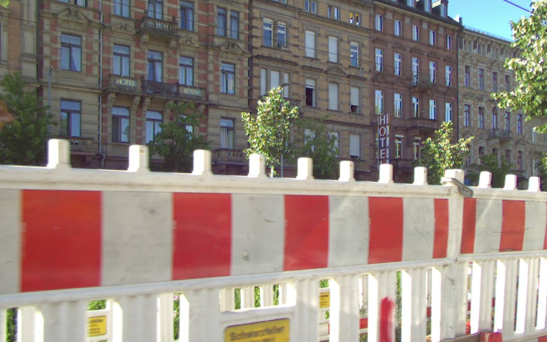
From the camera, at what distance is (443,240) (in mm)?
2035

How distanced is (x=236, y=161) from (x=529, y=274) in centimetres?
3046

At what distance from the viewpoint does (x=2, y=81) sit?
21512mm

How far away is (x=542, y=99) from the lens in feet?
31.2

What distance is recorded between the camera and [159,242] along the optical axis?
13594 mm

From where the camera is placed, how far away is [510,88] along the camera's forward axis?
9.56 m

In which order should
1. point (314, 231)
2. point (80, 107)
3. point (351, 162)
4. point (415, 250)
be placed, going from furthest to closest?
1. point (351, 162)
2. point (80, 107)
3. point (415, 250)
4. point (314, 231)

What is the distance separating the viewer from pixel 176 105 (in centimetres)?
2653

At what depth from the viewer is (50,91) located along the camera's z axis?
87.9 feet

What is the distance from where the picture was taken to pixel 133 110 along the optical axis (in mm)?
29690

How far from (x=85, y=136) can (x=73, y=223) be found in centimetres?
507

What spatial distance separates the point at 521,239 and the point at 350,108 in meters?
39.6

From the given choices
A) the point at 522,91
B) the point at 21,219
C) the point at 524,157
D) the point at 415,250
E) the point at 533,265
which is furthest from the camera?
the point at 524,157

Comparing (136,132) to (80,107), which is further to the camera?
(136,132)

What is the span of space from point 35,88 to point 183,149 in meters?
9.86

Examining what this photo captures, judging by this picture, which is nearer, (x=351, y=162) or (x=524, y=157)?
(x=351, y=162)

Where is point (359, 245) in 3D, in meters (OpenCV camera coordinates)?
(0.32, 0.27, 1.76)

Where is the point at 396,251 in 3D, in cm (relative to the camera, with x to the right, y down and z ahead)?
(50, 32, 195)

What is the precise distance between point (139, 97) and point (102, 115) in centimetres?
266

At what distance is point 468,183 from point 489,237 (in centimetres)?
4442

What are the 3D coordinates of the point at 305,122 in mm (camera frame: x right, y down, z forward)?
(2098, -3148, 32045)

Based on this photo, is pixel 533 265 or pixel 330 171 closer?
pixel 533 265

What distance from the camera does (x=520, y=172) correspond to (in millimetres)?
51528
